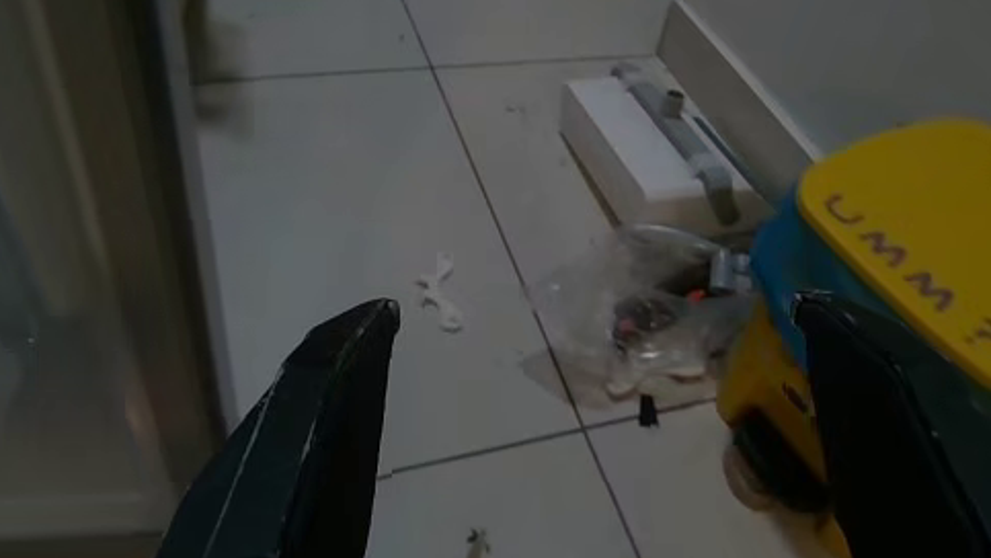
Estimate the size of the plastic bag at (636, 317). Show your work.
Actual size ~ 22.6 cm
Endpoints: (566, 364), (732, 255)
Size in pixels = sqrt((732 - 566)**2 + (364 - 255)**2) = 199 px
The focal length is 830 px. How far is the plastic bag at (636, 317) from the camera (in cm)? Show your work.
Distance from the camera = focal length * actual size / size in pixels = 830 * 22.6 / 199 = 94.3 cm
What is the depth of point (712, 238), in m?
0.977
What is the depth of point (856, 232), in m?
0.629
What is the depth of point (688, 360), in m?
0.878
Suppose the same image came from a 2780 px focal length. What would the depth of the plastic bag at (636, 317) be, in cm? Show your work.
Distance from the camera = focal length * actual size / size in pixels = 2780 * 22.6 / 199 = 315.7 cm
